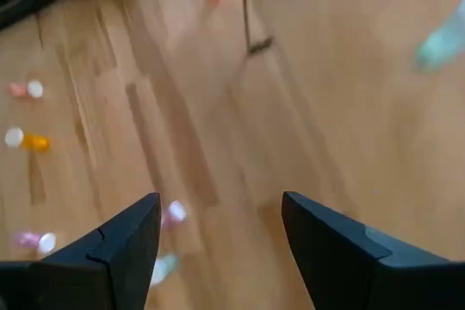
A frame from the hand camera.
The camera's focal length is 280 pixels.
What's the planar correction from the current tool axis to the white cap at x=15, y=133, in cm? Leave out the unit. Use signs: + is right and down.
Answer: [-28.8, 6.1]
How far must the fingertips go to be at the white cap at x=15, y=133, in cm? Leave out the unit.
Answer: 42.3
